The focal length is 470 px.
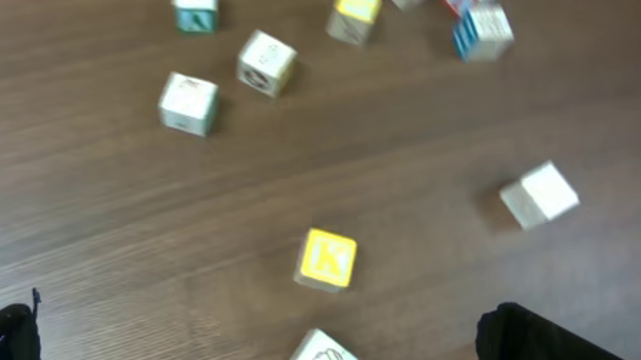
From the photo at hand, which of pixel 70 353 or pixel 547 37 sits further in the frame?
pixel 547 37

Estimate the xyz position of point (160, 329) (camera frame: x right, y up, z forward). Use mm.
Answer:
(-99, -92, 280)

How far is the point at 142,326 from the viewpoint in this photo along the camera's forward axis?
278 millimetres

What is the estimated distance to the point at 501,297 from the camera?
33.1cm

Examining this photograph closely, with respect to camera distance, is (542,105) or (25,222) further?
(542,105)

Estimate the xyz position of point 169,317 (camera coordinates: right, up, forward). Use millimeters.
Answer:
(-94, -86, 283)

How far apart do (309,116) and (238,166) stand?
2.69 inches

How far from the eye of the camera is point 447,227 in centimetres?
34.2

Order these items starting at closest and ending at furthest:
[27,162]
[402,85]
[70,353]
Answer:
[70,353], [27,162], [402,85]

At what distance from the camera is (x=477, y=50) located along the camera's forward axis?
393mm

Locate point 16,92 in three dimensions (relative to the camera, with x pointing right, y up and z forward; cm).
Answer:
(-22.3, 6.4, 31.4)

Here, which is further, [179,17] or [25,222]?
[179,17]

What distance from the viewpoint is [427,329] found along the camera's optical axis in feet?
1.027

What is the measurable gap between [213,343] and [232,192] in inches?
3.91

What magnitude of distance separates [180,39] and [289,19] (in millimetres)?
92

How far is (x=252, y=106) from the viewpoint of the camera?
13.65 inches

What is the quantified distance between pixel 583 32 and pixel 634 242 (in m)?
0.191

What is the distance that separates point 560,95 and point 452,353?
234 millimetres

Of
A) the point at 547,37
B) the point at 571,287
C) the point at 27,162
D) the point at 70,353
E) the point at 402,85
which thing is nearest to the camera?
the point at 70,353

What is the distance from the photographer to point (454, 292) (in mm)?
325

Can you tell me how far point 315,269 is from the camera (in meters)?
0.282

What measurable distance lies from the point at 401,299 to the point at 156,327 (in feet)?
0.519

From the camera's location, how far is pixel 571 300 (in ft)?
1.116
